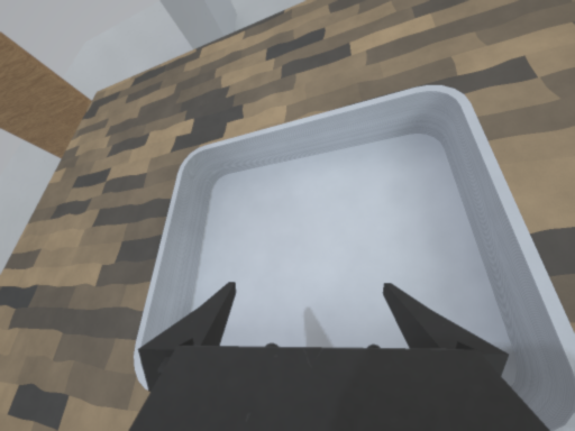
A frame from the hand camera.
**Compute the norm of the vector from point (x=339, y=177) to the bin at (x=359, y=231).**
I'd say 7.0 centimeters.

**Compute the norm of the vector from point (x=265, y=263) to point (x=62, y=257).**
I'd say 39.7 centimeters.

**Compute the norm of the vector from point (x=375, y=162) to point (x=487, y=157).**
I'd say 10.3 centimeters.

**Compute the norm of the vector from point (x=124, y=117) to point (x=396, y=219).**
I'd say 62.0 centimeters.

